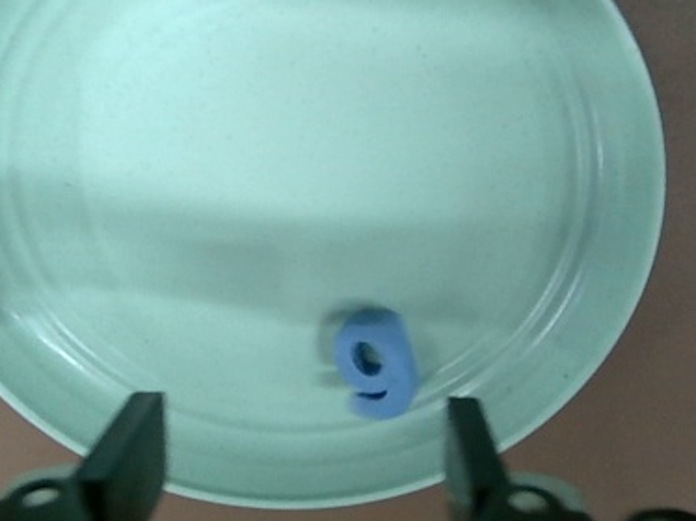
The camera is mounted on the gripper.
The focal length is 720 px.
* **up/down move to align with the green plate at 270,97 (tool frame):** Up 3.2 inches.
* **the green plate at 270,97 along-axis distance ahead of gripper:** 1.5 inches.
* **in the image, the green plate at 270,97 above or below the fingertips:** Above.
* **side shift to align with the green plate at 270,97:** Left 0.4 inches.
